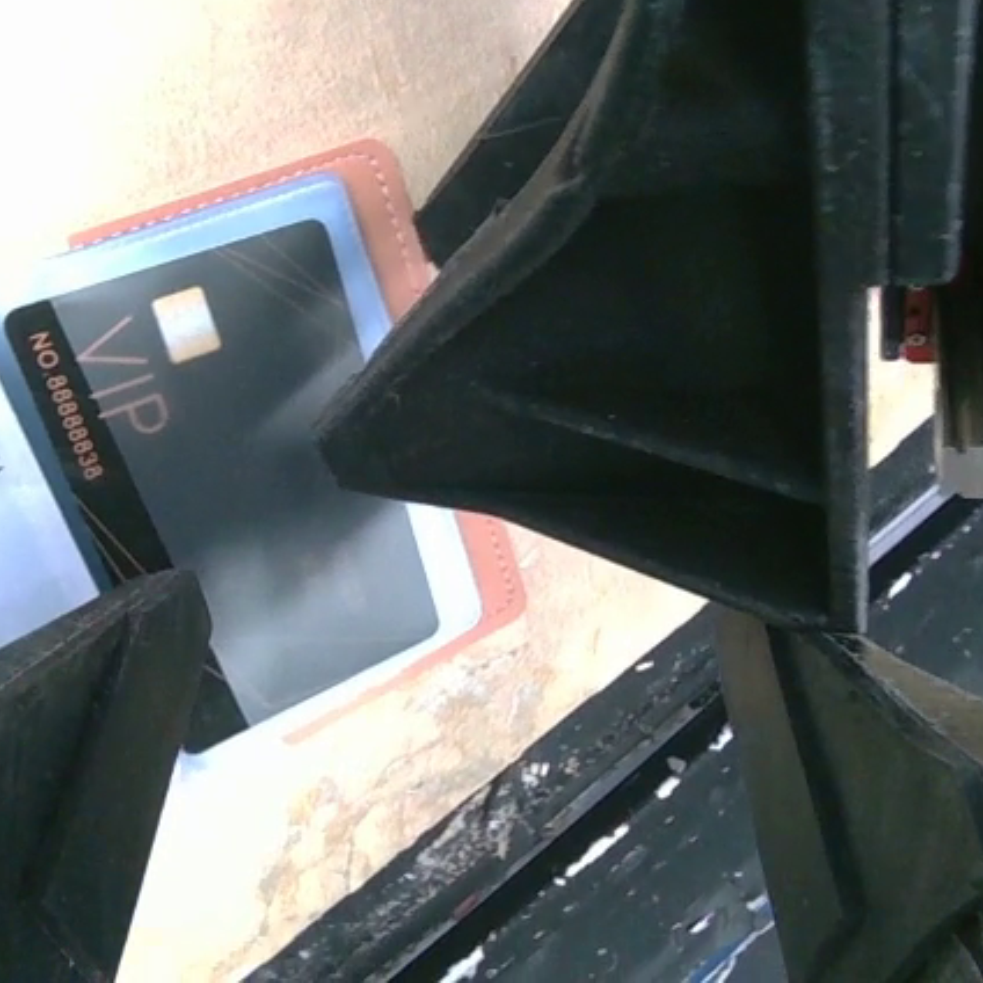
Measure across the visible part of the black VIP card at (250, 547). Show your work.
Real size ~ 8.3 cm
Endpoints: (162, 268), (300, 701)
Size in the image = sqrt((300 - 162)**2 + (701 - 268)**2) = 454 px
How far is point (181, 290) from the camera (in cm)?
16.2
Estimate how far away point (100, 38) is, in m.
0.16
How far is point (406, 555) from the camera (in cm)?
19.9
